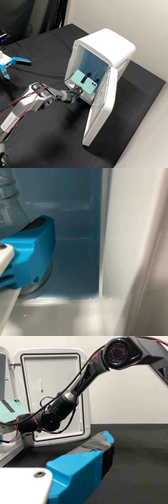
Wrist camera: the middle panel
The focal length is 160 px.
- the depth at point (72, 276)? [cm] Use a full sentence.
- From the lens, point (72, 276) is about 20.1 cm away.
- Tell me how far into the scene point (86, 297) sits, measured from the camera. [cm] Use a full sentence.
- Point (86, 297) is at a depth of 17.6 cm.
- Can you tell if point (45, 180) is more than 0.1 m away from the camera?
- yes
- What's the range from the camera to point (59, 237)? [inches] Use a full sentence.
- The estimated depth of point (59, 237) from the camera is 10.7 in.
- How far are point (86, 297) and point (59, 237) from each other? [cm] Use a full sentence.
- The vector from point (86, 297) to point (59, 237) has a length of 12.9 cm.
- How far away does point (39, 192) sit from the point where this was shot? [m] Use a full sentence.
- The range from the camera to point (39, 192) is 0.230 m.
